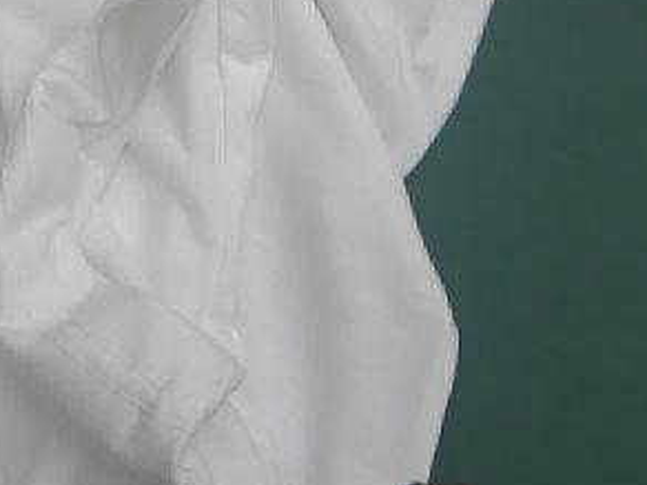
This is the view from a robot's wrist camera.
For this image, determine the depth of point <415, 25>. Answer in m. 0.298 metres or so.
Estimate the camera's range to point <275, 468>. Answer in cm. It's about 28.6 centimetres away.
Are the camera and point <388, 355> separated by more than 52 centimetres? no
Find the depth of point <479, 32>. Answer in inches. Its depth is about 11.8 inches.
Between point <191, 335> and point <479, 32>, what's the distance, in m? My estimate is 0.112 metres.
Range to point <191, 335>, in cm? That's 26.7 centimetres.
